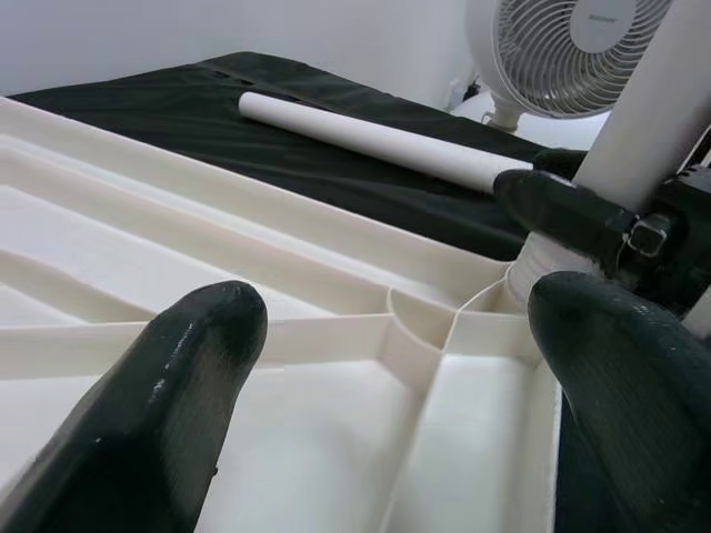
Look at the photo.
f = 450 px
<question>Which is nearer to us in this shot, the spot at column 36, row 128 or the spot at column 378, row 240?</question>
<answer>spot at column 378, row 240</answer>
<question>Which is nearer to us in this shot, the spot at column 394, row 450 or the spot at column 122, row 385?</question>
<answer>spot at column 122, row 385</answer>
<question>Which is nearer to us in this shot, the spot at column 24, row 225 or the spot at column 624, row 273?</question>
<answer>spot at column 624, row 273</answer>
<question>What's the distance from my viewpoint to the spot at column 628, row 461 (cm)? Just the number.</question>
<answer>7</answer>
